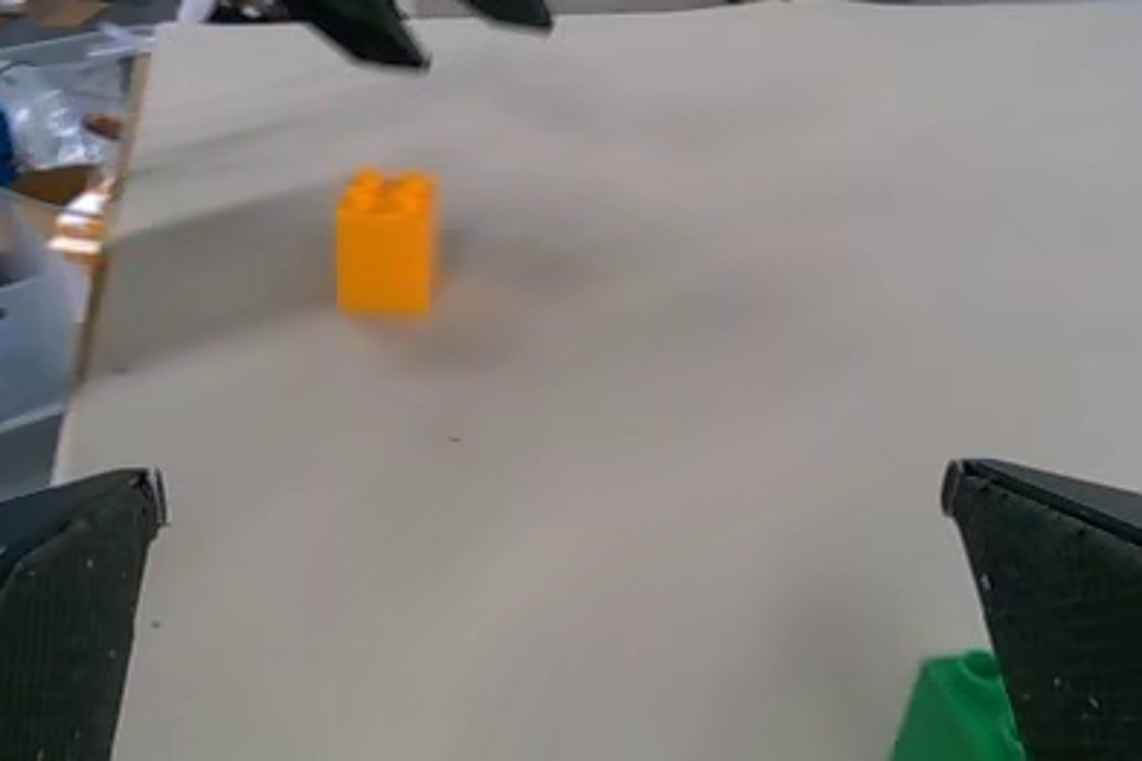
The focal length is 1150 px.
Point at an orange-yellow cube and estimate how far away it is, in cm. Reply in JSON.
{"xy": [385, 219], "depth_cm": 36.7}
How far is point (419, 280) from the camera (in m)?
0.379
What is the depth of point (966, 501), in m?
0.105
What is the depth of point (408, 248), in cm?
37.3
